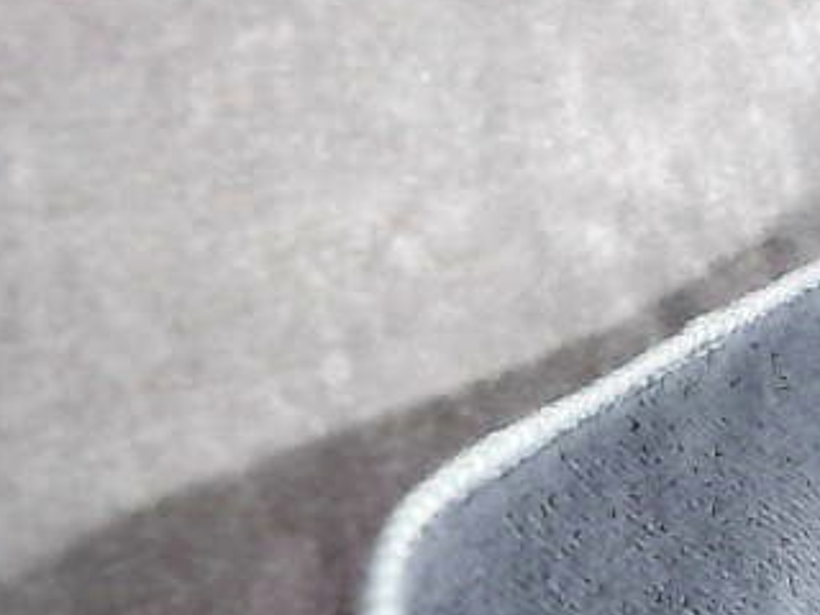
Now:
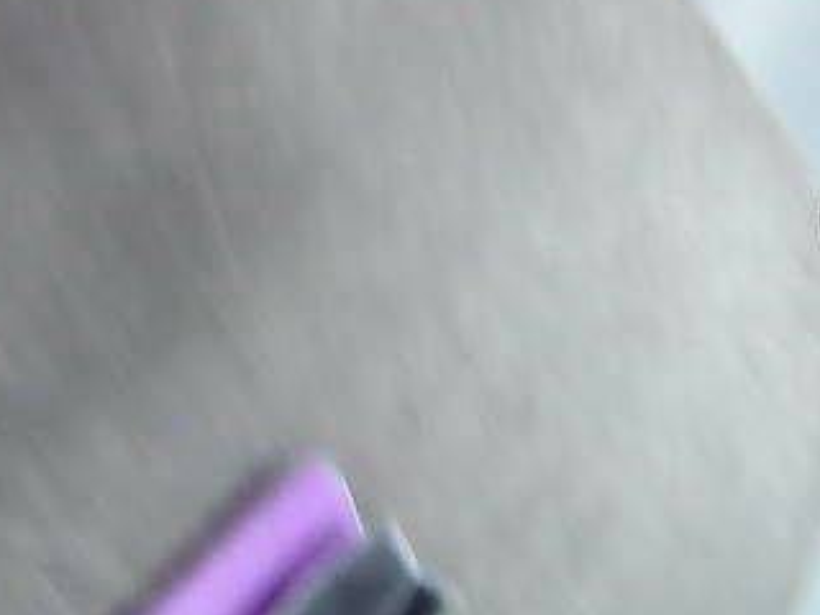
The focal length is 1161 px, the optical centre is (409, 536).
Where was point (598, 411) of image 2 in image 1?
out of view
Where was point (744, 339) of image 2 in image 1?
out of view
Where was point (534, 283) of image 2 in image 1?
out of view
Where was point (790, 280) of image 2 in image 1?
out of view
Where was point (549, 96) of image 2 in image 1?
out of view
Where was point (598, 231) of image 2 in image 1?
out of view
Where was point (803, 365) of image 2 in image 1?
out of view
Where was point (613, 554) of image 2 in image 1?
out of view
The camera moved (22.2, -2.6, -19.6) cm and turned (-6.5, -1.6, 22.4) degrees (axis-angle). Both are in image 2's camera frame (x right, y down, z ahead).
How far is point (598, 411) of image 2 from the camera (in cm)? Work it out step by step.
Same point in image 1: out of view, so can't triangulate
Depth ≈ 61.0 cm
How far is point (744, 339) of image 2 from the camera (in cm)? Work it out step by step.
Same point in image 1: out of view, so can't triangulate
Depth ≈ 70.3 cm
